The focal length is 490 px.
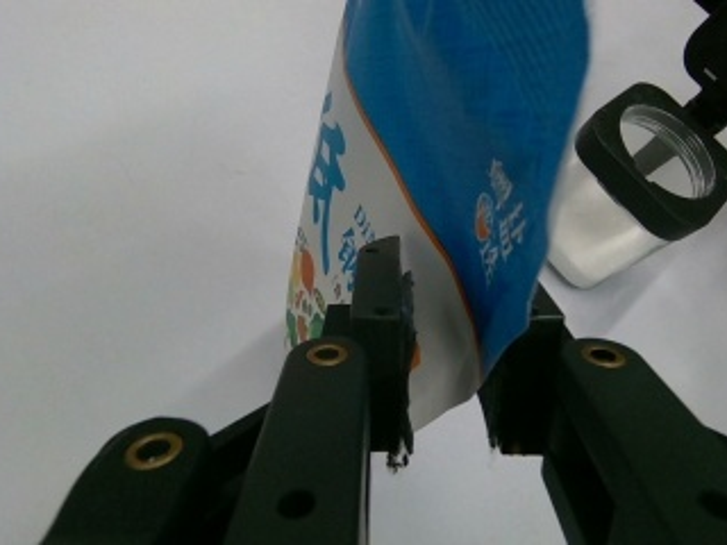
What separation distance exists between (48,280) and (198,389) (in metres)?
0.078

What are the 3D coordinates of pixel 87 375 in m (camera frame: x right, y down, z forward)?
(-0.109, 0.041, 0.198)

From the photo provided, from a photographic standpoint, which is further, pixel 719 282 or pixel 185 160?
pixel 719 282

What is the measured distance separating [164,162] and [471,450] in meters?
0.204

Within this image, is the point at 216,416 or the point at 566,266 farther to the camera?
the point at 566,266

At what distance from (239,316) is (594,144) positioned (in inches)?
7.20

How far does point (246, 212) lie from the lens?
0.819ft

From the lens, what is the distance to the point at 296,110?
28.8cm

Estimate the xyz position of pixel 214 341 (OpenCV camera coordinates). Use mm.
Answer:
(-65, 30, 217)

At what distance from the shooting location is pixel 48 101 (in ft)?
0.809

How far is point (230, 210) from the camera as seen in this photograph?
9.74 inches

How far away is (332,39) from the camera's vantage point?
323 millimetres

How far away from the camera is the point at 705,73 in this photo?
0.250 meters

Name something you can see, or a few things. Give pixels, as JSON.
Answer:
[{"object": "bag", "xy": [437, 194]}]

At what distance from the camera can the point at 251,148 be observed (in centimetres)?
26.7

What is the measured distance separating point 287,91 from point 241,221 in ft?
0.310

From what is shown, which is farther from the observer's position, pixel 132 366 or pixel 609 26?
pixel 609 26

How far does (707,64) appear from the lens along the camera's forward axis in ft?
0.812
